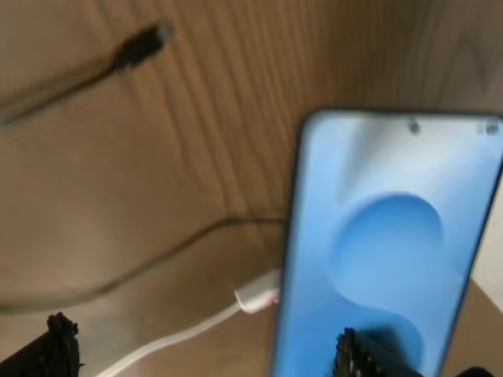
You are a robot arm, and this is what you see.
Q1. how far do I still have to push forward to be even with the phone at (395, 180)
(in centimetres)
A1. 5.1

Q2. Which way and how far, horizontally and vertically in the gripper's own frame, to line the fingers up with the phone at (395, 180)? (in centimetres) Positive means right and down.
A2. 6.3, -2.5

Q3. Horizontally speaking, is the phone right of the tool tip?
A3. Yep

